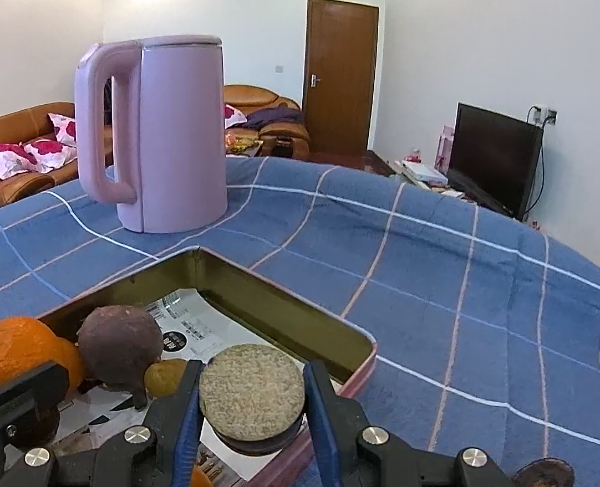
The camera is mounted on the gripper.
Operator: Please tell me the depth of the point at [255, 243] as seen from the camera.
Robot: I'd estimate 34.1 cm.
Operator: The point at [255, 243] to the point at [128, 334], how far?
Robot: Best guess: 19.7 cm.
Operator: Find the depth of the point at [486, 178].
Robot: That's 158.8 cm.
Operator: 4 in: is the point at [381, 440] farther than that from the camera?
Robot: Nope.
